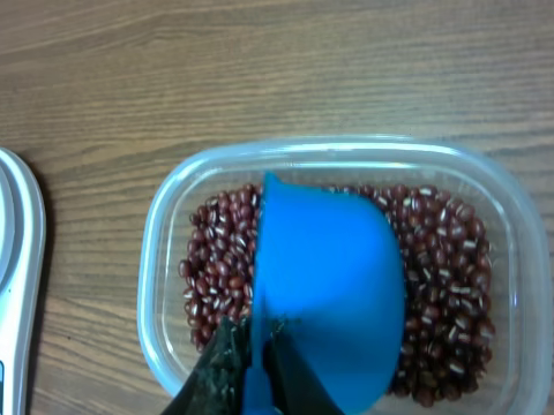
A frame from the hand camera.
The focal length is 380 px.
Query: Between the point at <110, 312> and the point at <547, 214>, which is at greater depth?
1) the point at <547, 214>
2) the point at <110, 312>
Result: 2
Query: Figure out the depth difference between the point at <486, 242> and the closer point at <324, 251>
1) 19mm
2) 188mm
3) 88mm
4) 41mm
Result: 4
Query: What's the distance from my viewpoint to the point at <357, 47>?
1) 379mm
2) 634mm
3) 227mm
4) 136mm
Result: 3
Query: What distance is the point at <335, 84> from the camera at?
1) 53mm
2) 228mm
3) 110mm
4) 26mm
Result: 2
